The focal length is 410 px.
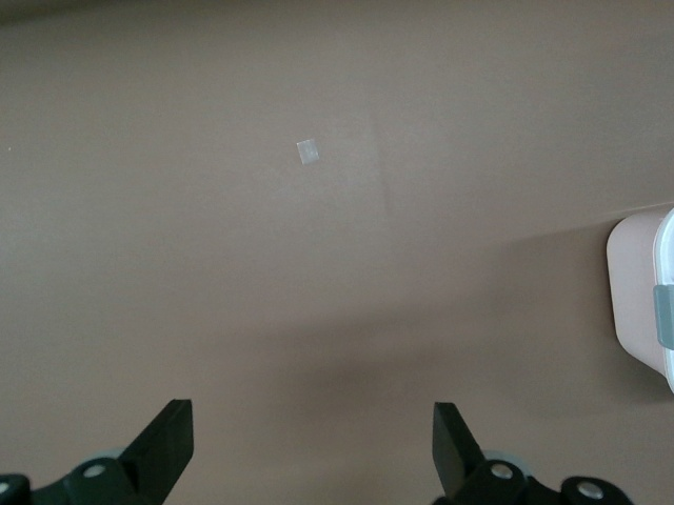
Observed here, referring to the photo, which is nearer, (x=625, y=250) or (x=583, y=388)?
(x=625, y=250)

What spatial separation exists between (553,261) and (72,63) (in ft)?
2.326

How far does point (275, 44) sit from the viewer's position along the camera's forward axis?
0.539 m

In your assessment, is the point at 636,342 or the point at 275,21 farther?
the point at 275,21

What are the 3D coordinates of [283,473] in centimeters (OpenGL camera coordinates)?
(-8.3, -31.9, -59.7)

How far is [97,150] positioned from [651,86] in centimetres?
74.5

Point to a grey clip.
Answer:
[663,317]

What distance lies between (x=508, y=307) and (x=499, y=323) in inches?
0.97

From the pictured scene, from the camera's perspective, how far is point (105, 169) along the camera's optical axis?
56.7cm

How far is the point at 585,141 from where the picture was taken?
532 mm

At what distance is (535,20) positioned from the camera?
1.710 ft

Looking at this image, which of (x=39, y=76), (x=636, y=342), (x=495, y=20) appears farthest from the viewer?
(x=39, y=76)

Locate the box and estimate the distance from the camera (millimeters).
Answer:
(634, 289), 474 millimeters

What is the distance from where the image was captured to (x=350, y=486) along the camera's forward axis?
594 mm

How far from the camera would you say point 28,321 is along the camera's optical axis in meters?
0.598

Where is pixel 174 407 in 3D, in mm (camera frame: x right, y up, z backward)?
(-60, -54, -146)

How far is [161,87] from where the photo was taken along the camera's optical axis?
1.810 feet

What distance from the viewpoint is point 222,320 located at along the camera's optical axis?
58.0 cm

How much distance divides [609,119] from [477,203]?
20.1 cm
